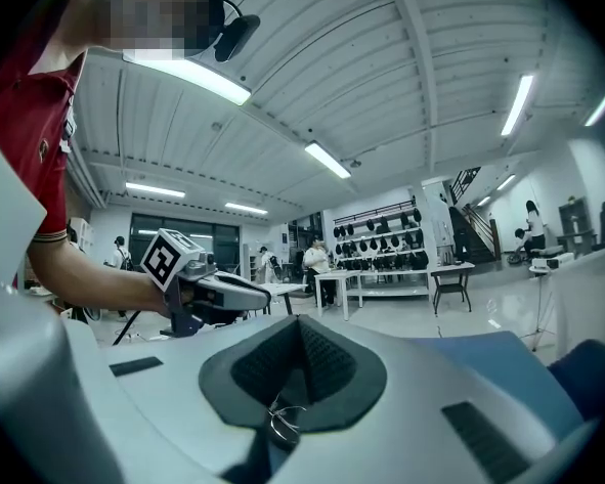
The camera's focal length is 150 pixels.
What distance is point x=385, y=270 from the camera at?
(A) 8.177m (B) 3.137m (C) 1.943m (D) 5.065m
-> (B)
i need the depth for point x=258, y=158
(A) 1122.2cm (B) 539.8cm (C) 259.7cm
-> (C)
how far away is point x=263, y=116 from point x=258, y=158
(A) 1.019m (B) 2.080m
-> (A)
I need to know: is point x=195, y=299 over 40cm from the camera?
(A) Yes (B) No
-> (B)
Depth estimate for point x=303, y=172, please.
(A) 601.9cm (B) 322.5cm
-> (B)
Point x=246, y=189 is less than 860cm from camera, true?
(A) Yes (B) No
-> (A)
